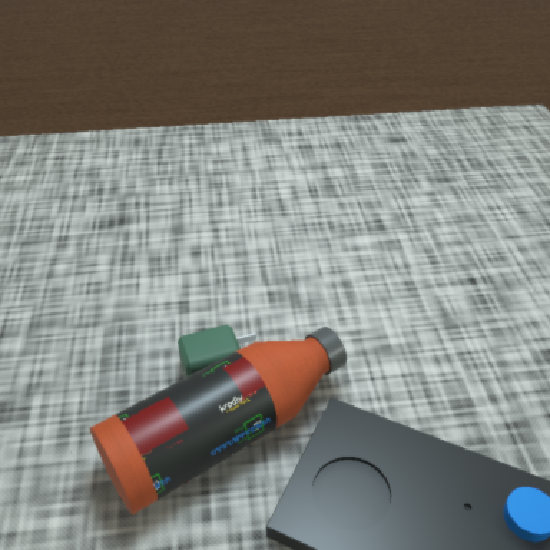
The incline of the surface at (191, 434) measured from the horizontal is 42°.
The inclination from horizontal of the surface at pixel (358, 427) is 0°.
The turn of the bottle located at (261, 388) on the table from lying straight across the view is 35°.
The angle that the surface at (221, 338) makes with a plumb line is 90°.
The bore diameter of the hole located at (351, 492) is 46 mm.
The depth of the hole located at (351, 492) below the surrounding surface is 4 mm.
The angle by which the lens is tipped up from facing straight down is 47°.
